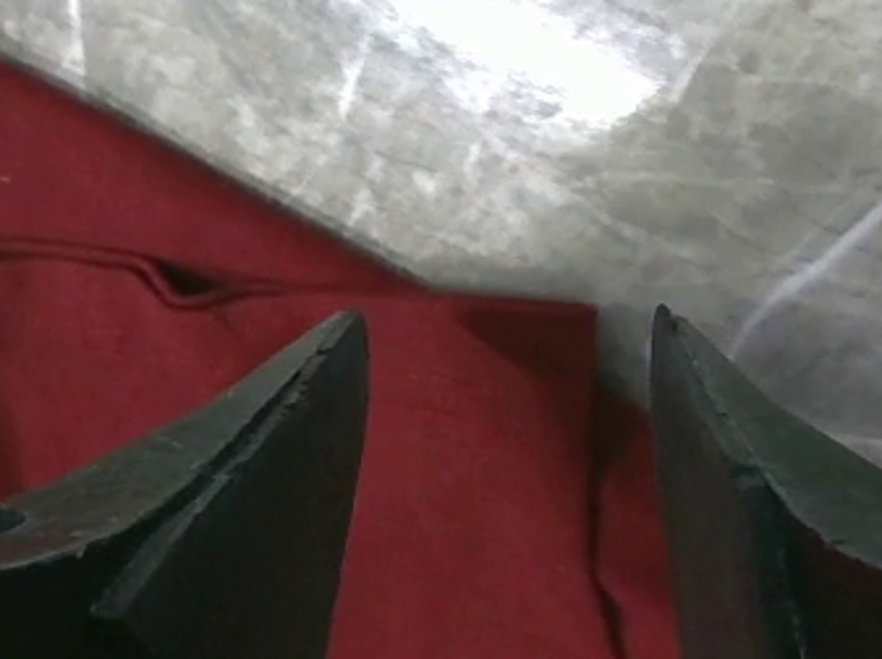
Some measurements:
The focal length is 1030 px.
[request] Which way, and how far, should the hand shift sideways to be centered on the red cloth at x=79, y=346?
[reply] left: 9.0 cm
[request] How far ahead, along the approach direction, is the red cloth at x=79, y=346 from the gripper fingers?
[reply] approx. 3.1 cm
